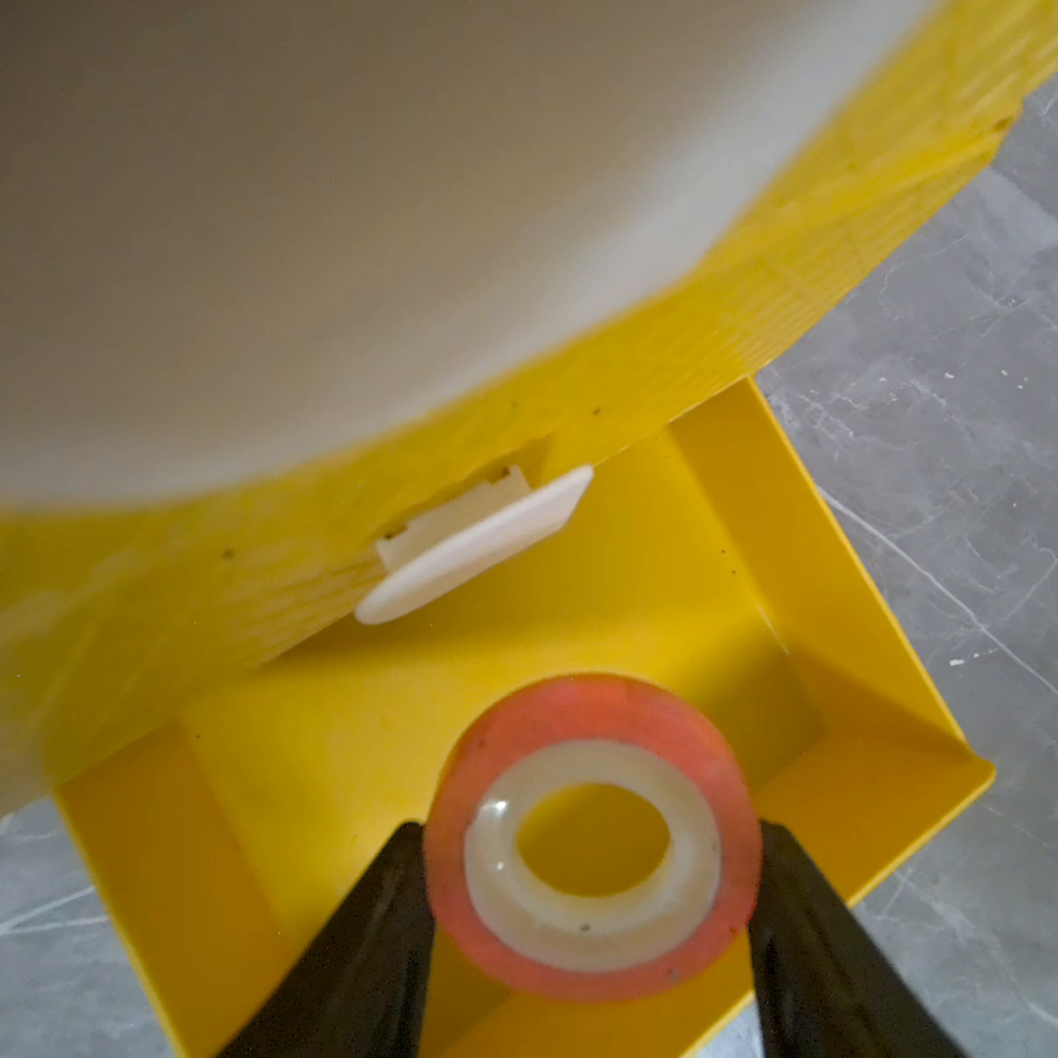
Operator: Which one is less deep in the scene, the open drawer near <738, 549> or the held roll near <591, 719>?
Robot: I'd say the held roll.
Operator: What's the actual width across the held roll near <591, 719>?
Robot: That'd be about 5.0 cm.
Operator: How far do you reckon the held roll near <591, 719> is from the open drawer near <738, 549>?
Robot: Estimated: 14.2 cm.
